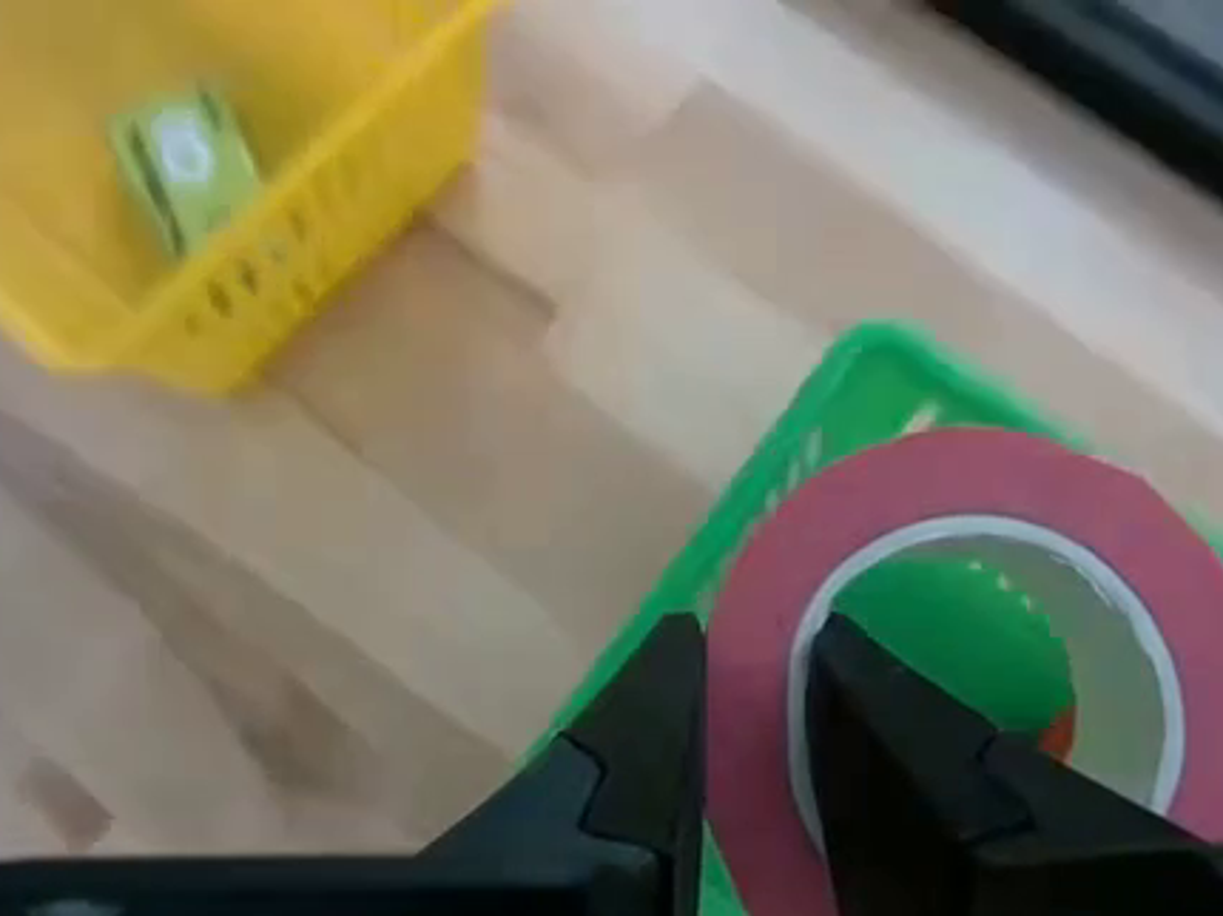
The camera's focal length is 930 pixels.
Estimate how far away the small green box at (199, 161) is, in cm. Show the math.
True size: about 2.7 cm
Edges: (137, 193), (244, 139)
Size in the image = sqrt((244 - 137)^2 + (193 - 139)^2) = 120 px
Distance from the camera = focal length * true size / size in the image = 930 * 2.7 / 120 = 20.9 cm
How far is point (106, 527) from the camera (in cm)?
20.4
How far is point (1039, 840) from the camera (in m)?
0.060
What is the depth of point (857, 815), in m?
0.084
